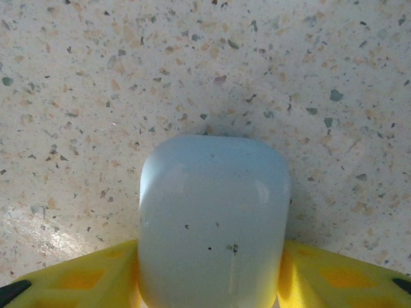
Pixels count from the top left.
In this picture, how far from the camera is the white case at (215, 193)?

70 millimeters

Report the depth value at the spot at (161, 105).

87 millimeters

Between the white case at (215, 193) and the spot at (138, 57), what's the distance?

51 millimeters

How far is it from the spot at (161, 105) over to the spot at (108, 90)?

19 millimeters

